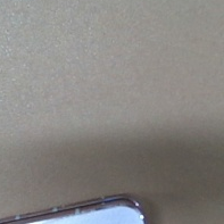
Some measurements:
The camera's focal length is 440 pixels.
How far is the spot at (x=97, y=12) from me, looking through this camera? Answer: 159 mm.
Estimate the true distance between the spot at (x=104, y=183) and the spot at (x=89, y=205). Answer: 11 mm.
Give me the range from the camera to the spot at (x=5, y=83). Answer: 158 mm.
